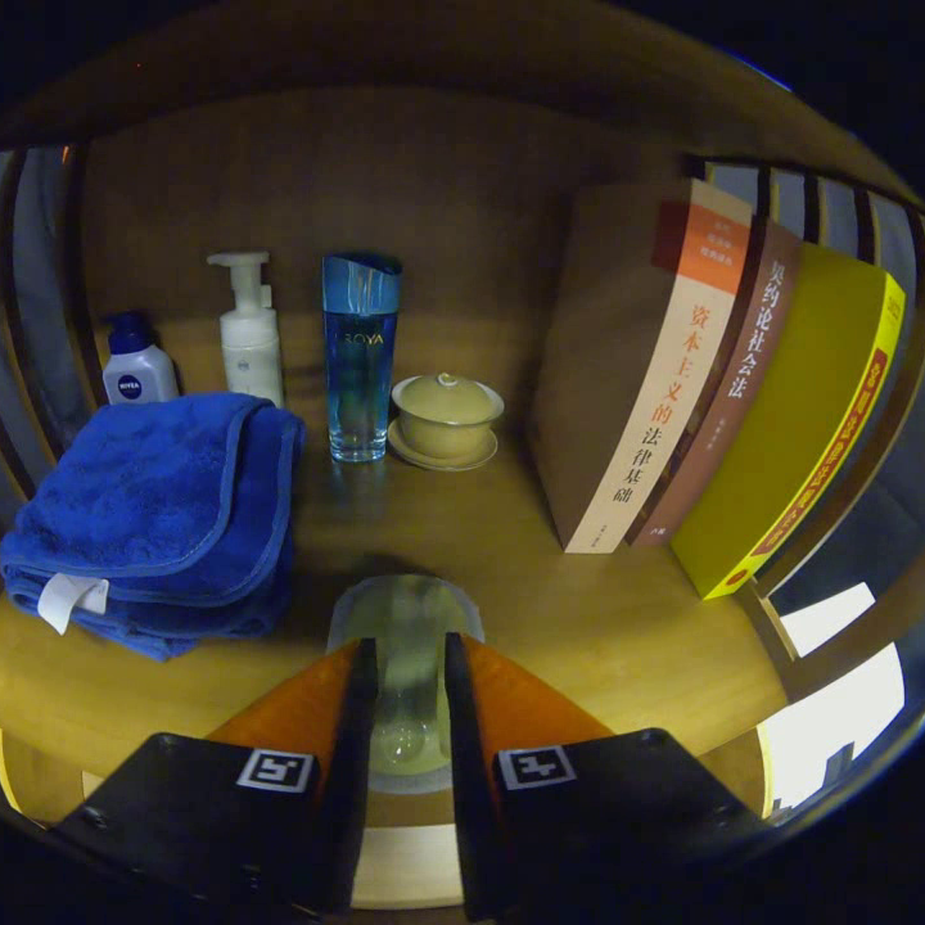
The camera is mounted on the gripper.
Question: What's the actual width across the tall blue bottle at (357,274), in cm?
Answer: 4.6 cm.

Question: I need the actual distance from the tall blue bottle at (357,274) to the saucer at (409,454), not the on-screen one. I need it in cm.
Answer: 16.0 cm.

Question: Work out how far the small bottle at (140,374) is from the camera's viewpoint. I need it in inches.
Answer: 11.0 in.

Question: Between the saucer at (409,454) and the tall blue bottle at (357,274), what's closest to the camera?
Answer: The tall blue bottle.

